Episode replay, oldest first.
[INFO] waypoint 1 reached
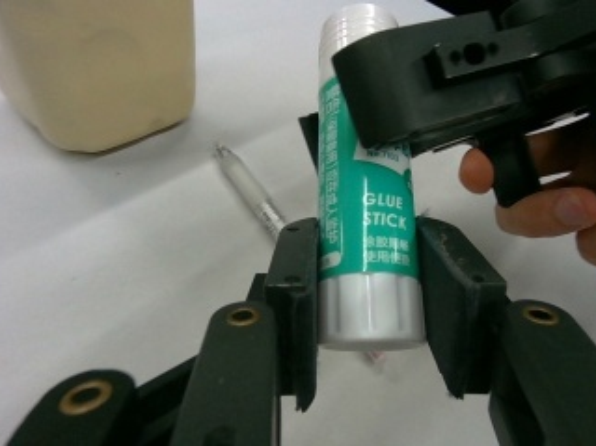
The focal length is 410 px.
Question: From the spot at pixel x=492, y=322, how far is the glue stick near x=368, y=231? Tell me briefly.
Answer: Roughly 2.8 cm.

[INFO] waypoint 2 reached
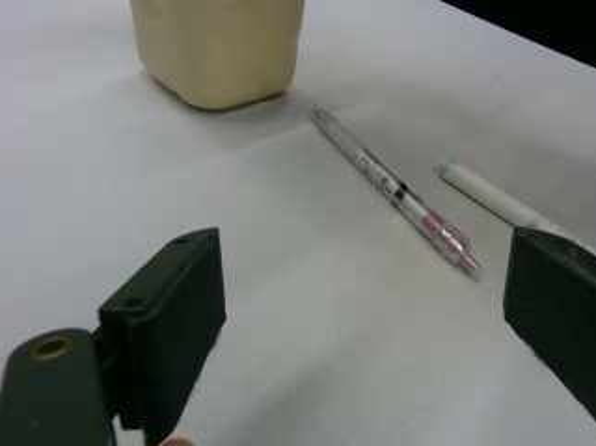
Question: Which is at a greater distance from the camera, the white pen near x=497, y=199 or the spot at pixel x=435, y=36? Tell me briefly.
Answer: Probably the spot at pixel x=435, y=36.

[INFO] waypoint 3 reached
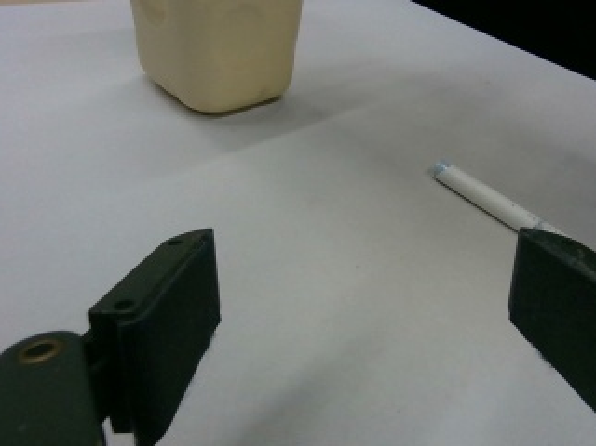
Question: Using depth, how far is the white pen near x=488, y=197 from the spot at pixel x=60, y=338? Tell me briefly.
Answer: Around 22.0 cm, point to point.

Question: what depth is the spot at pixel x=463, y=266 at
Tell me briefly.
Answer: 19.6 cm.

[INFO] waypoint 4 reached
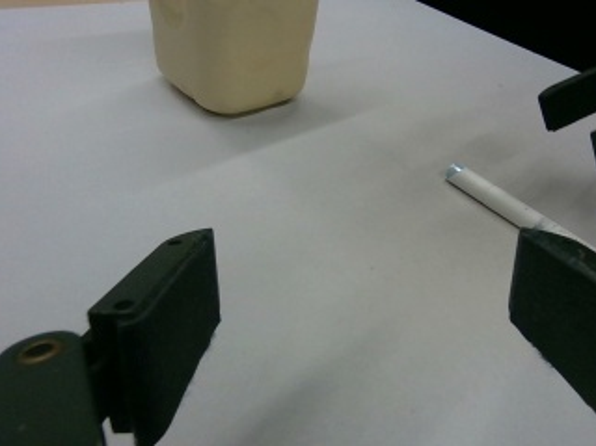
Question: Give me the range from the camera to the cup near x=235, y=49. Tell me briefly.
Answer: Roughly 22.8 cm.

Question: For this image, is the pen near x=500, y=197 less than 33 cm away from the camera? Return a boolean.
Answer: True

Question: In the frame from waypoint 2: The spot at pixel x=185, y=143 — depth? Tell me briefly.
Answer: Around 23.3 cm.

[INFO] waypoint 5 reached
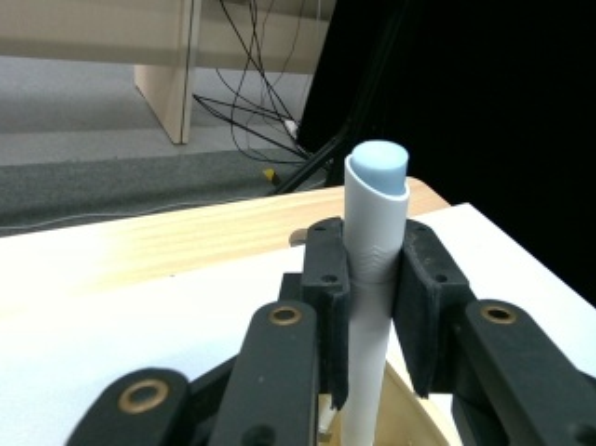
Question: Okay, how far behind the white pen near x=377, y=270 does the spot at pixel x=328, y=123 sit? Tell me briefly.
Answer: Estimated 144.1 cm.

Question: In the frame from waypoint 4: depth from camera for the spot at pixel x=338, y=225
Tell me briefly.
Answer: 20.6 cm or so.

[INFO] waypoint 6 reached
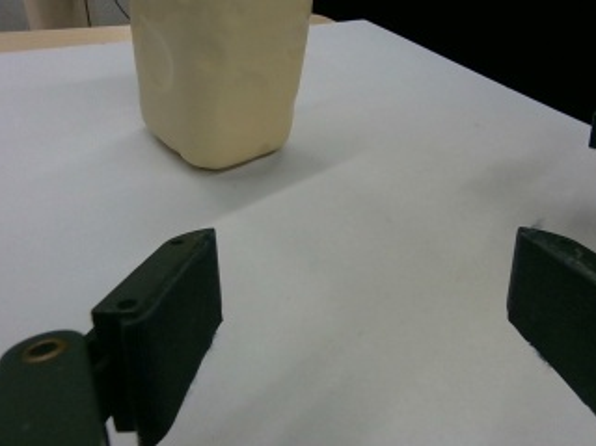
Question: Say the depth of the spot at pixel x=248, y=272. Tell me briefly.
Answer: Looks like 21.2 cm.

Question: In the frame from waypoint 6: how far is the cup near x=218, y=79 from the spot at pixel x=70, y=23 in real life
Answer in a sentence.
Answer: The distance is about 177.5 cm.

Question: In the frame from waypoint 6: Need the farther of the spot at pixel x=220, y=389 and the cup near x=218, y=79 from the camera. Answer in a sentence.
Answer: The cup near x=218, y=79 lies farther out.

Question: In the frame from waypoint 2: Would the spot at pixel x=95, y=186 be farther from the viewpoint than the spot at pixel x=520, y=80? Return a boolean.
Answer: False

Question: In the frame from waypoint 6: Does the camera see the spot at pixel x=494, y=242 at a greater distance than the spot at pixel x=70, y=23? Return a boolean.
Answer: False

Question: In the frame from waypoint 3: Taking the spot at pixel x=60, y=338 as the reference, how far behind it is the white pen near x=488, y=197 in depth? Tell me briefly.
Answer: 15.9 cm behind.

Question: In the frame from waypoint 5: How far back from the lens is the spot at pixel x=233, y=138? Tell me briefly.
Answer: Close to 192.5 cm.

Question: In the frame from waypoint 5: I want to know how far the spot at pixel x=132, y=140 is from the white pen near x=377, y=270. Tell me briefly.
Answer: About 179.1 cm.

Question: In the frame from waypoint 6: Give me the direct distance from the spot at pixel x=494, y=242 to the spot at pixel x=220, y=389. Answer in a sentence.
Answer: They're about 19.8 cm apart.

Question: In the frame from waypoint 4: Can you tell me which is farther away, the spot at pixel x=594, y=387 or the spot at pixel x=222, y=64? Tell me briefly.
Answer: Farther: the spot at pixel x=222, y=64

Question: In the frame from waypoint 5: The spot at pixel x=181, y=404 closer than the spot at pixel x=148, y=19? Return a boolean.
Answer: True

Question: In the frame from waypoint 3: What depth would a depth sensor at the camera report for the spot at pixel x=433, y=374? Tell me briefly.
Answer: Looks like 15.1 cm.

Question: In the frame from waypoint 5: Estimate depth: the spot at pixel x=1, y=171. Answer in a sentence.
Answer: It's 137.9 cm away.

